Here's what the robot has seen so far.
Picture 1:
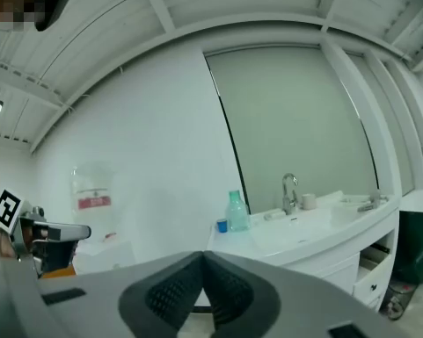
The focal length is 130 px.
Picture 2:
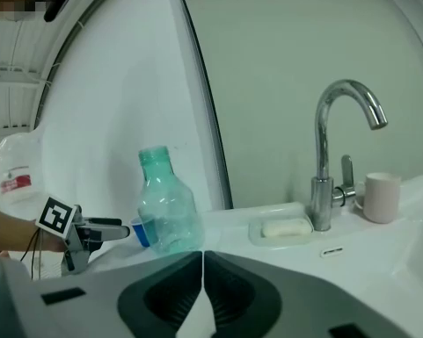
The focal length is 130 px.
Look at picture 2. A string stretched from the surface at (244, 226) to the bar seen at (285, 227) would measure 10.6 centimetres.
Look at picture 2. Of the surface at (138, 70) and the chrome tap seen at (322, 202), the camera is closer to the chrome tap seen at (322, 202).
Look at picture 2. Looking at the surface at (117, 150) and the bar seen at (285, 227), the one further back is the surface at (117, 150).
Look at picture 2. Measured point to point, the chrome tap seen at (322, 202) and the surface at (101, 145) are 79.8 centimetres apart.
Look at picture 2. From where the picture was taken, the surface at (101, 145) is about 50.0 centimetres away.
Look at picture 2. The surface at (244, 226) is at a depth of 30.4 centimetres.
